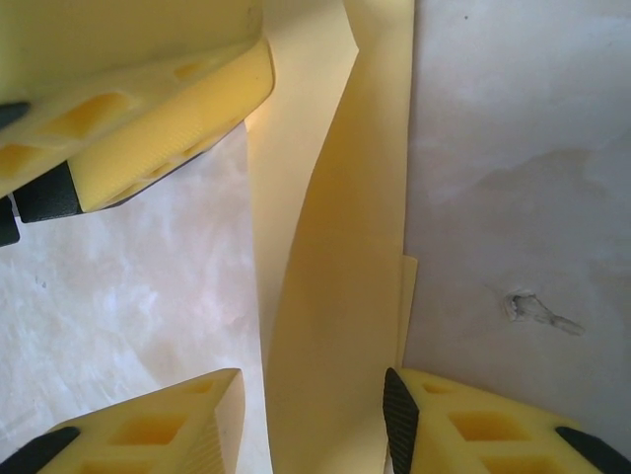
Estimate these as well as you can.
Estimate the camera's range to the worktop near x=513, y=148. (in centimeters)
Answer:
Around 7.5 cm
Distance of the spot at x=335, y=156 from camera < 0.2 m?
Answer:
Yes
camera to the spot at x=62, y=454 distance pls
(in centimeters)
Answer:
Around 5.8 cm
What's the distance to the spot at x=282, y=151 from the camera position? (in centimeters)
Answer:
Around 10.5 cm
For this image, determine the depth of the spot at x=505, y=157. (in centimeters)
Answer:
Around 7.6 cm
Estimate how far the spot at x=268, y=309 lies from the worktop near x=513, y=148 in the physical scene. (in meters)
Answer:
Around 0.077 m
